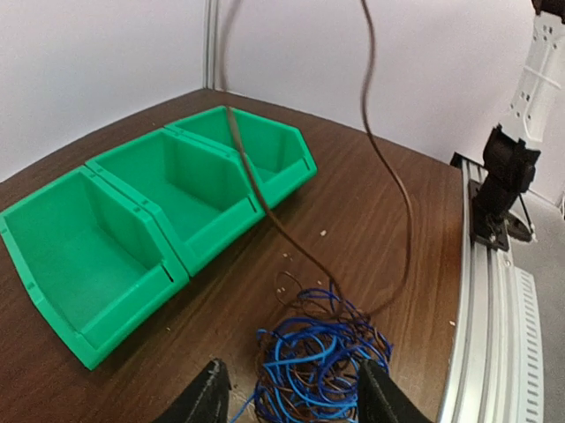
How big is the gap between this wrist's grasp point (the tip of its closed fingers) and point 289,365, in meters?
0.128

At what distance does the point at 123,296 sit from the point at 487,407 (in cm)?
33.7

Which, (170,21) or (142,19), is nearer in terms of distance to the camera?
(142,19)

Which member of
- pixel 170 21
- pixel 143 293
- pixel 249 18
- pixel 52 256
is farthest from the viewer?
pixel 249 18

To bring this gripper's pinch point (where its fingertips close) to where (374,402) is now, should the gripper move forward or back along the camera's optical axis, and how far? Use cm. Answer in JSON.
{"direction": "back", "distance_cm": 2.5}

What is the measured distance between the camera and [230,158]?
0.312 m

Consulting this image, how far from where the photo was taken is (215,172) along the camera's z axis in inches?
13.02

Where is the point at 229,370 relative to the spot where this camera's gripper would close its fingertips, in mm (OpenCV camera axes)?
(-50, 69, 125)

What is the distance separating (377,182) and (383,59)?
1.036 ft

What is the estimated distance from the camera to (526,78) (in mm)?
289

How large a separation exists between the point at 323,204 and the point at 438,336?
22.7 centimetres

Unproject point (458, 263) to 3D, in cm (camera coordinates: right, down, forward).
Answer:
(22.0, 5.7, 34.4)

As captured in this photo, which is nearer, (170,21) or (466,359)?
(466,359)

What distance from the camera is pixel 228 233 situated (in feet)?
0.943

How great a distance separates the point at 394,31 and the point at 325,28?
0.521 feet

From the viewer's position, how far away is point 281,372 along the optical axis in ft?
0.676

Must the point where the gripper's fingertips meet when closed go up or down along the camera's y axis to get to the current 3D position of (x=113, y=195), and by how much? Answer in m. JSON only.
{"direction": "up", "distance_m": 0.076}

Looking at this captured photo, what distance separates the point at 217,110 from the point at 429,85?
17.70 inches

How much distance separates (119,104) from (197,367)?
609 mm

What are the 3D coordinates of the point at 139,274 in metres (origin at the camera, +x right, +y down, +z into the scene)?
(-0.153, 0.055, 0.273)

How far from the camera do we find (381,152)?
56.1 cm

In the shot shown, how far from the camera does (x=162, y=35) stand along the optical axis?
58.0 cm

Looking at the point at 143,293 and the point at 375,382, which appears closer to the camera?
the point at 375,382

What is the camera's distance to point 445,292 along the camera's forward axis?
1.003 ft

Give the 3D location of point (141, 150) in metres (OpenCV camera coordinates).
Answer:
(-0.185, -0.088, 0.334)

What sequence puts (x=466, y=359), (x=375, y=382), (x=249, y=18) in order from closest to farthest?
1. (x=375, y=382)
2. (x=466, y=359)
3. (x=249, y=18)

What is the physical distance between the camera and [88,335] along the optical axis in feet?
0.576
